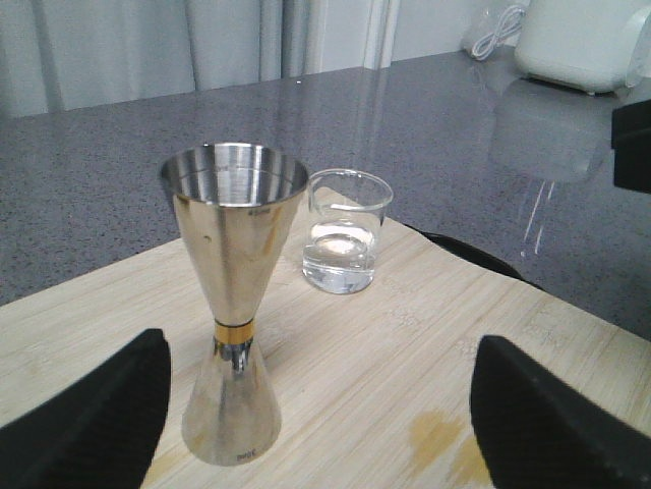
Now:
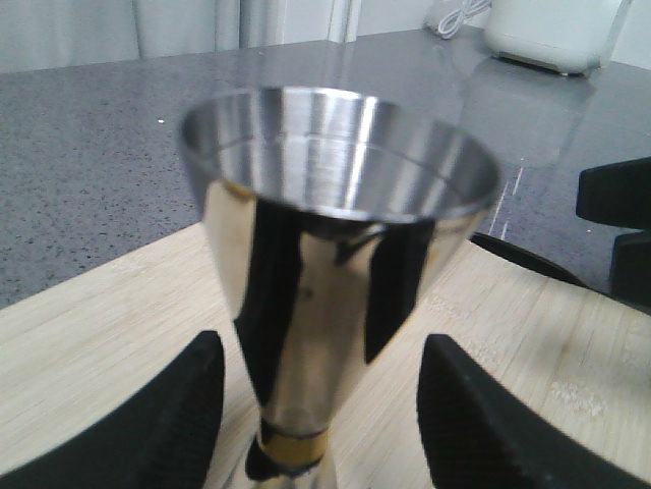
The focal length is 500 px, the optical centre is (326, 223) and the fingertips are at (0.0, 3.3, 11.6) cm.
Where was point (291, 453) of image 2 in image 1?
[226, 337]
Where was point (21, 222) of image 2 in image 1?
[97, 221]
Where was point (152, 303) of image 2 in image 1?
[179, 275]
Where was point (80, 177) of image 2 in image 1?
[141, 189]
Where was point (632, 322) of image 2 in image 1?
[546, 305]
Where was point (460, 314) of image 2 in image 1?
[403, 292]
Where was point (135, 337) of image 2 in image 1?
[166, 296]
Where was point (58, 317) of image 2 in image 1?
[117, 281]
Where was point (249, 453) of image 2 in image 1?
[213, 344]
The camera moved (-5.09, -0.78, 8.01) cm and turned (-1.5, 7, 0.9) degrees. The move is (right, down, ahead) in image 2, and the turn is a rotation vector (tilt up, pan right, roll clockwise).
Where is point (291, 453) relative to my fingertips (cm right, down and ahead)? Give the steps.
Match in image 1: (226, 337)
Lens distortion: small
With the camera's turn undone = (226, 337) rotated by (1.5, -7, -0.9) degrees = (163, 329)
Shift in x = 163 - 291 = -128 px
Pixels from centre = 163 - 326 = -163 px
Depth = (focal length × move right - pixels from centre × move ahead) / shift = (500 × (-5.09) - (-163) × 8.01) / (-128) = (-2545 - (-1305.63)) / (-128) = -1239.37 / (-128) = 9.7 cm
Right of the camera = (x - centre x) × depth / focal length = (291 - 326) × 9.7 / 500 = -0.7 cm
Down from the camera = (y - centre y) × depth / focal length = (453 - 223) × 9.7 / 500 = 4.5 cm
From the fingertips = (right, down, depth) - fingertips = (-0.7, 4.5, 9.7) - (0.0, 3.3, 11.6) = (-0.7, 1.2, -1.9) cm
Between the fingers? yes
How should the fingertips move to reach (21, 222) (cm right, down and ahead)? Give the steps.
Match in image 1: (97, 221)
Lens distortion: small, but the shift is too small to rely on once the turn is undone
Estimated depth ≈ 27.1 cm
Right of the camera ≈ -16.3 cm
Down from the camera ≈ -0.1 cm
From the fingertips = (right, down, depth) - fingertips = (-16.3, -0.1, 27.1) - (0.0, 3.3, 11.6) = (-16.3, -3.4, 15.5) cm
Between the fingers? no
